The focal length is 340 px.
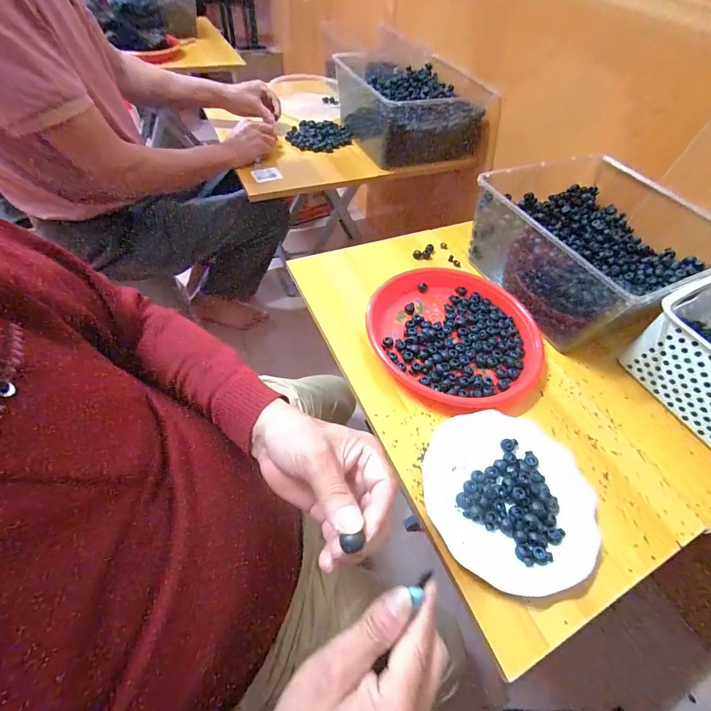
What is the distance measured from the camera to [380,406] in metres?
0.45

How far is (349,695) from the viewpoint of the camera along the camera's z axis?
206 millimetres

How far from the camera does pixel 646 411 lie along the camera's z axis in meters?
0.48

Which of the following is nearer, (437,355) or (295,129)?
(437,355)

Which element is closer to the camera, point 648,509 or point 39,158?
point 648,509

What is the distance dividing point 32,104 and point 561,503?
86.0cm

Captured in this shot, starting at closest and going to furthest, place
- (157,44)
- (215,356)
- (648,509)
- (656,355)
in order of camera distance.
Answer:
(215,356) → (648,509) → (656,355) → (157,44)

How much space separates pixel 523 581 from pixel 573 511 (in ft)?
0.33

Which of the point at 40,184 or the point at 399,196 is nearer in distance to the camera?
the point at 40,184

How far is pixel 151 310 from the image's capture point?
351 millimetres

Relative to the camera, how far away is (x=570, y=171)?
0.66 m

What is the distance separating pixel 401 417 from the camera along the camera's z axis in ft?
1.45

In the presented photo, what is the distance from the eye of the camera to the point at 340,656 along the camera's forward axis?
0.22 metres

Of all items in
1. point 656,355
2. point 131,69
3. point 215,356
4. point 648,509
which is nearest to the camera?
point 215,356

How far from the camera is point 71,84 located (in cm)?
48.9

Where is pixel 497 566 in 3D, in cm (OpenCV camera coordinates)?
(14.0, 20.8, 34.0)

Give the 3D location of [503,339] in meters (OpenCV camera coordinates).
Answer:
(0.223, -0.024, 0.519)

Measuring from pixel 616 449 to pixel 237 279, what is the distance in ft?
3.21

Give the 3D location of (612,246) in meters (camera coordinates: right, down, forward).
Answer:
(0.451, -0.192, 0.605)

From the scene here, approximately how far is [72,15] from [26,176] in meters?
0.26

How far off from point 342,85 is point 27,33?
0.71 m

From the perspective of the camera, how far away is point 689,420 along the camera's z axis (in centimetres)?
46.1

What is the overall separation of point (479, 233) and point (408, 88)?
59.0 centimetres
